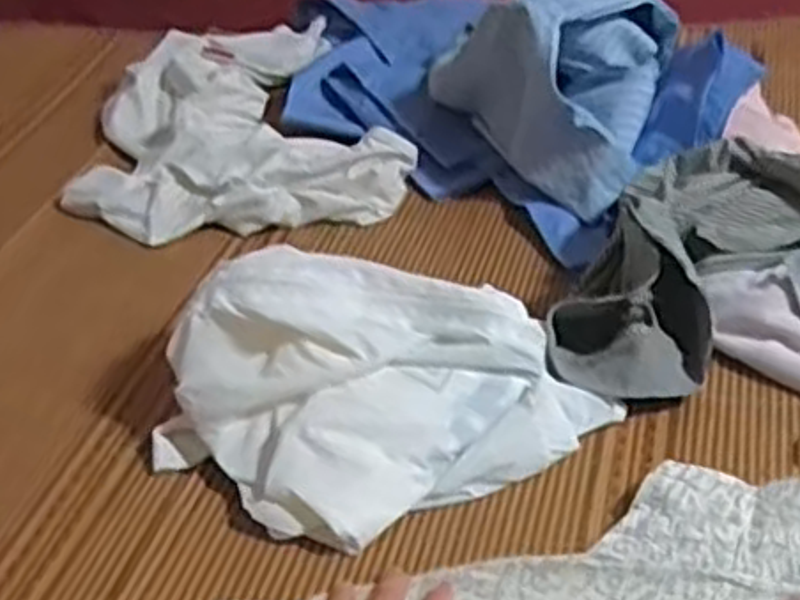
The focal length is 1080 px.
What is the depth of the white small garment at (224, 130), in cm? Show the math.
Edge pixels: (58, 195), (417, 159)
True size ≈ 35.8 cm
Size in pixels = sqrt((417 - 58)^2 + (195 - 159)^2) = 361 px
Depth = focal length * true size / size in pixels = 1080 * 35.8 / 361 = 107.1 cm
